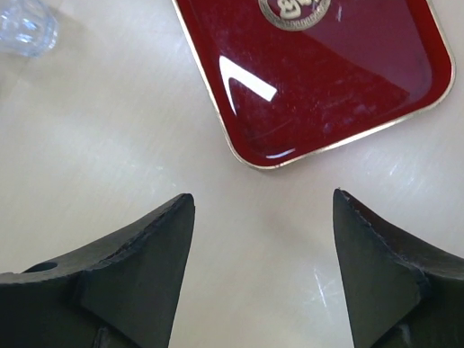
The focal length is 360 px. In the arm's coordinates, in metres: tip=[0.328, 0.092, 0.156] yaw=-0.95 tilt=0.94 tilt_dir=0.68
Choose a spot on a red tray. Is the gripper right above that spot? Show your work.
Red tray: pixel (356, 66)
Spot straight below the gripper: (283, 190)
Error right in the image ≈ 0.057 m
Error up in the image ≈ 0.091 m
Image right, in the arm's axes = (cos(yaw), sin(yaw)) = (cos(-0.95), sin(-0.95)) = (0.582, -0.813)
Image up, in the arm's axes = (-sin(yaw), cos(yaw)) = (0.813, 0.582)
Move = error right × image right + error up × image up = 0.057 × (0.582, -0.813) + 0.091 × (0.813, 0.582) = (0.107, 0.007) m
Goal = tip + move = (0.328, 0.092) + (0.107, 0.007) = (0.435, 0.099) m
Distance to move = √(0.107² + 0.007²) = 0.107 m
Lined up (within 0.02 m)? 0.107 ≥ 0.02, so no
